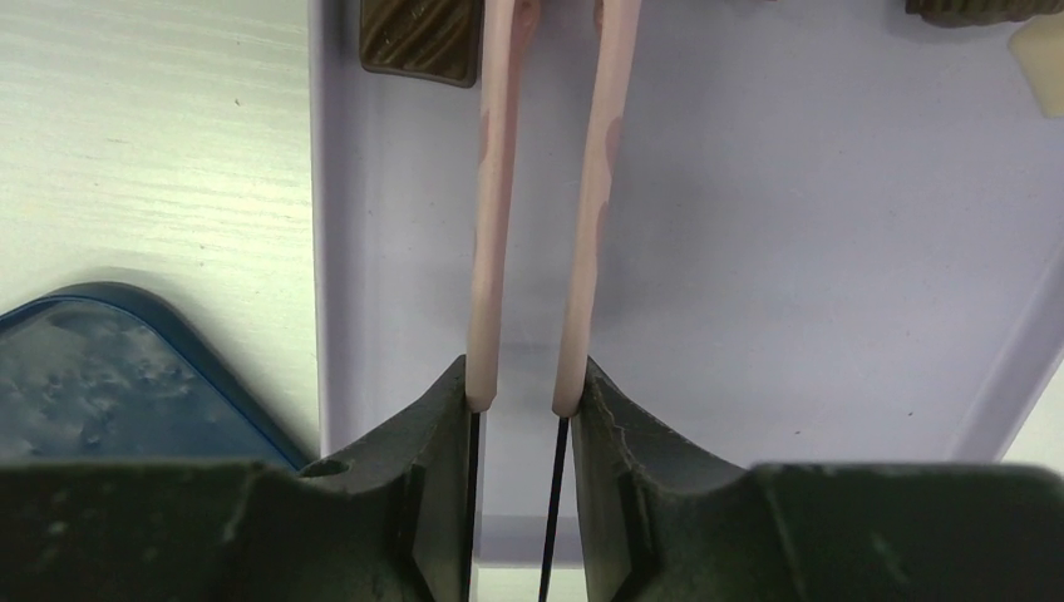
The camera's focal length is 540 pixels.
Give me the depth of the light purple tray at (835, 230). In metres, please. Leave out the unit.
0.153
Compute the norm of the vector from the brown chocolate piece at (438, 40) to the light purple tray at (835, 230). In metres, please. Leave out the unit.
0.118
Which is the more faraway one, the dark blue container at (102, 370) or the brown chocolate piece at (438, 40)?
dark blue container
